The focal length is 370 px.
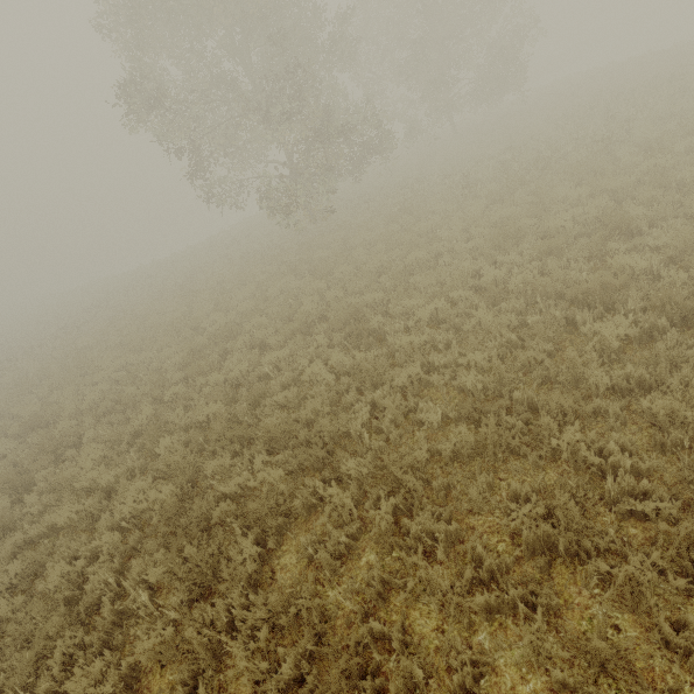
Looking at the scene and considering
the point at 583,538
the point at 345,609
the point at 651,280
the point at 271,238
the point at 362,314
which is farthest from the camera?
the point at 271,238

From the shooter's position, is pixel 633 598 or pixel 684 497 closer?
pixel 633 598

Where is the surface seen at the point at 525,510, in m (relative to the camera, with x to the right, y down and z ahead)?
(1.77, 1.62, 3.76)

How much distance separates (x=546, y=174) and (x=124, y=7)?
18.9m

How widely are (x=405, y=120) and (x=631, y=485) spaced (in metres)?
25.0

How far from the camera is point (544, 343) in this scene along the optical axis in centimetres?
609

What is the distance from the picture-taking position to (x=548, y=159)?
519 inches

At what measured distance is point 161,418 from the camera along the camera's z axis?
8.94m

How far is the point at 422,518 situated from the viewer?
4179mm

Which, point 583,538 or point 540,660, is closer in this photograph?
point 540,660

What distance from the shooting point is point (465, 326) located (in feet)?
22.4

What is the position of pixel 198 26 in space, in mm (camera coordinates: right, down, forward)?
(-6038, -13020, 14997)

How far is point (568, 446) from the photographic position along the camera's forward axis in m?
4.23

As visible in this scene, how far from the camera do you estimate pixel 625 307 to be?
5952 millimetres

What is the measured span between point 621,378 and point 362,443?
3.65 m

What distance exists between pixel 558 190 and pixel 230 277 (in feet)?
46.0

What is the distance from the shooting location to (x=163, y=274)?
86.7 ft

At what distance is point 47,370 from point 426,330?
56.0ft

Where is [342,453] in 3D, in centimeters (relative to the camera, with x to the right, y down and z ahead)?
(-7, 148, 521)

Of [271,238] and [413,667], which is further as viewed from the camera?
[271,238]

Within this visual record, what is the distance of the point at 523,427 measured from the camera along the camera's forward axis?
16.1 ft

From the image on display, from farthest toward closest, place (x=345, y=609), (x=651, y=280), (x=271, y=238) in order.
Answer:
(x=271, y=238) > (x=651, y=280) > (x=345, y=609)
